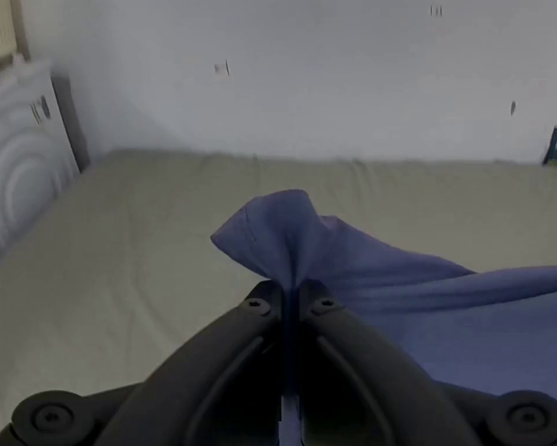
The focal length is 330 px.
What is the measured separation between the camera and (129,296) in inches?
26.79

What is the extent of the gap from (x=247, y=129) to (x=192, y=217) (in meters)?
0.389

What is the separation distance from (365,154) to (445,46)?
17.58 inches

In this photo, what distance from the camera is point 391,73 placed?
895 mm

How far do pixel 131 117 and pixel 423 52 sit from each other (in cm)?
106.2

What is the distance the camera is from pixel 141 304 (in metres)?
0.670

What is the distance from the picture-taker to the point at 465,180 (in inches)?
38.87

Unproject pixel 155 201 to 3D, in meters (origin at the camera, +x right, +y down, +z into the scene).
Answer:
(-0.364, -0.053, 0.944)

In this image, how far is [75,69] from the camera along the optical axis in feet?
3.434

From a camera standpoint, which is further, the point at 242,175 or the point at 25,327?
the point at 242,175

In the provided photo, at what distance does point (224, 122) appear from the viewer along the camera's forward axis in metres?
1.088

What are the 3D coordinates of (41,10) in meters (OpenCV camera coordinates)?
(-0.969, -0.768, 0.897)

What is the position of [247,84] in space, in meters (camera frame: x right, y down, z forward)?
(-0.103, -0.438, 0.991)

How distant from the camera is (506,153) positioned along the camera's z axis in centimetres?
99.9

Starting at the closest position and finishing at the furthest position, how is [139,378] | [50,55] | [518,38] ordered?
1. [139,378]
2. [518,38]
3. [50,55]

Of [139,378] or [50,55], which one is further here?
[50,55]

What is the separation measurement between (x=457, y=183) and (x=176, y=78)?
1.009 m

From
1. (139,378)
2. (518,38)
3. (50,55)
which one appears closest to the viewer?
(139,378)

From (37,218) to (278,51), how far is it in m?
0.959

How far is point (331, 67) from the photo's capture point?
35.99 inches

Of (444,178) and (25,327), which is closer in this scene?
(25,327)

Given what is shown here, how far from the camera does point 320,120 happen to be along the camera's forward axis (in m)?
1.030

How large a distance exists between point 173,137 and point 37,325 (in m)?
0.811
